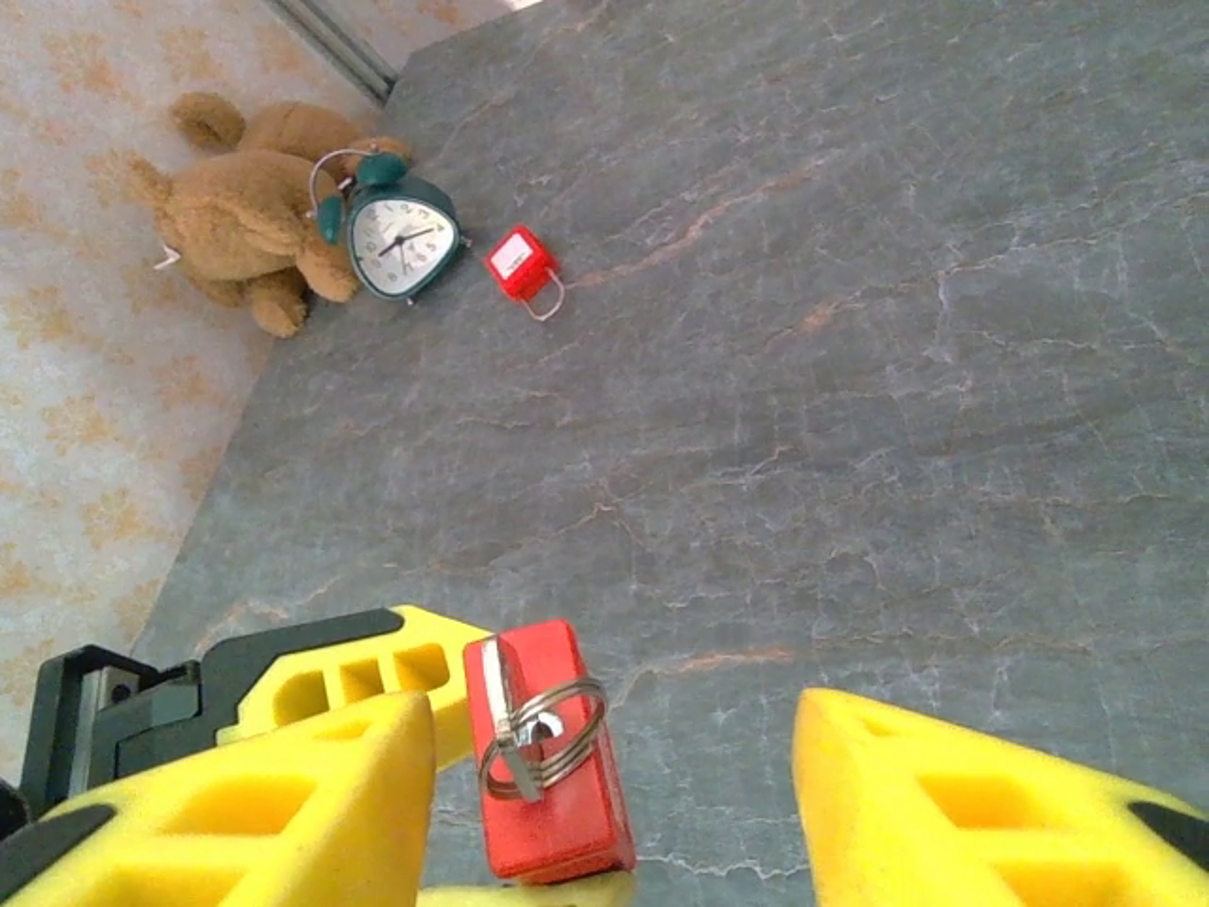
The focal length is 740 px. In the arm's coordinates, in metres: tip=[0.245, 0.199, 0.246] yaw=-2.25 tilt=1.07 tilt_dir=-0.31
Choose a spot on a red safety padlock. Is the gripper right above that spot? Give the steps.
Red safety padlock: pixel (556, 822)
Spot straight below the gripper: (975, 805)
Error right in the picture ≈ -0.024 m
Error up in the picture ≈ -0.009 m
Picture right, in the arm's axes = (cos(yaw), sin(yaw)) = (cos(-2.25), sin(-2.25)) = (-0.628, -0.778)
Picture up, in the arm's axes = (-sin(yaw), cos(yaw)) = (0.778, -0.628)
Move = error right × picture right + error up × picture up = -0.024 × (-0.628, -0.778) + (-0.009) × (0.778, -0.628) = (0.008, 0.024) m
Target = tip + move = (0.245, 0.199) + (0.008, 0.024) = (0.253, 0.223) m
Distance to move = √(0.008² + 0.024²) = 0.025 m
Lined up (within 0.02 m)? 0.025 ≥ 0.02, so no
